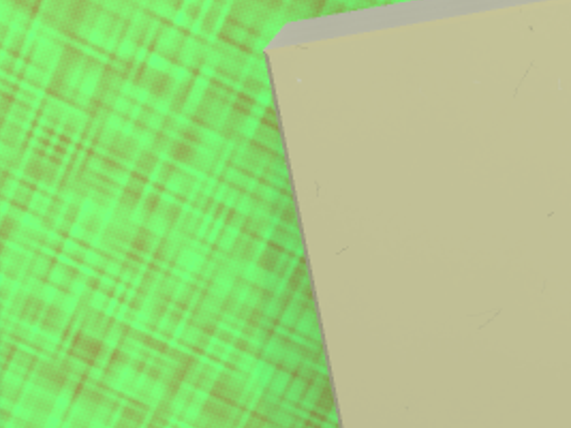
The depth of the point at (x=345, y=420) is 22.0 centimetres.
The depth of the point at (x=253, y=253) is 25.0 centimetres.
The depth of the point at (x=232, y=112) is 24.4 centimetres.
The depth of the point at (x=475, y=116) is 20.5 centimetres.
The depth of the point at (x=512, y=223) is 20.9 centimetres.
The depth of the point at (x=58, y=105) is 24.7 centimetres.
